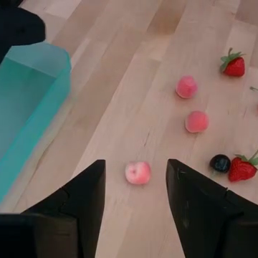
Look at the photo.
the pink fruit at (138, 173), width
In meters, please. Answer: 0.033m
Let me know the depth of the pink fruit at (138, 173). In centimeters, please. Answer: 29.4cm
